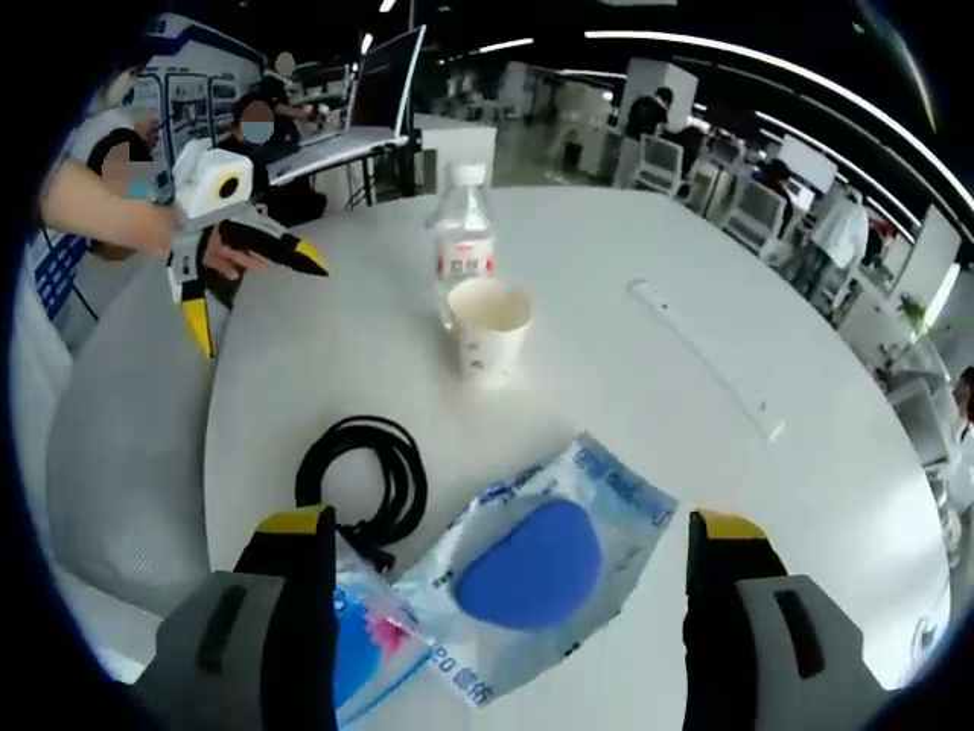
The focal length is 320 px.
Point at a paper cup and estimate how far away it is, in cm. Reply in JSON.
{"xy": [489, 308], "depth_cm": 28.7}
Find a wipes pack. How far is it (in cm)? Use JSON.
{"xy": [539, 562], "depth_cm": 19.3}
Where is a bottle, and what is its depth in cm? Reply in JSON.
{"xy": [461, 224], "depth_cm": 25.2}
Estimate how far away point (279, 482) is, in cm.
21.3
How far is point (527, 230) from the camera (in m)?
0.536
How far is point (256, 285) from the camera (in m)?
0.387
